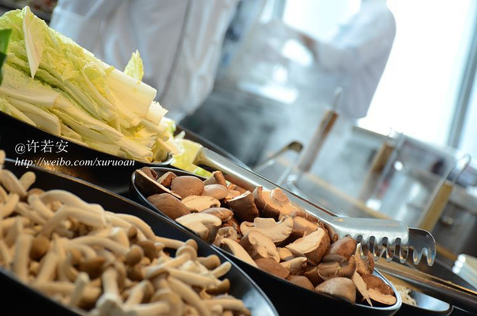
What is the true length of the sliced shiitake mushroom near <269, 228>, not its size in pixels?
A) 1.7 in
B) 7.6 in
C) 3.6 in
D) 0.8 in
A) 1.7 in
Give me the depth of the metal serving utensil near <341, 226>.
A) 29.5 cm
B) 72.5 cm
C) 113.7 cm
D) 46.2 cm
B) 72.5 cm
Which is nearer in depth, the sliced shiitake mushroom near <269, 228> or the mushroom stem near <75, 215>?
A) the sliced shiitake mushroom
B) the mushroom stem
B) the mushroom stem
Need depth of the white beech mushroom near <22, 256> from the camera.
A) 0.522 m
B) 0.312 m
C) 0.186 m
A) 0.522 m
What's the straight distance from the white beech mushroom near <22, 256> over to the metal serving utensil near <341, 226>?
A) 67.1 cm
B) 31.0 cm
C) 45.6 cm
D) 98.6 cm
B) 31.0 cm
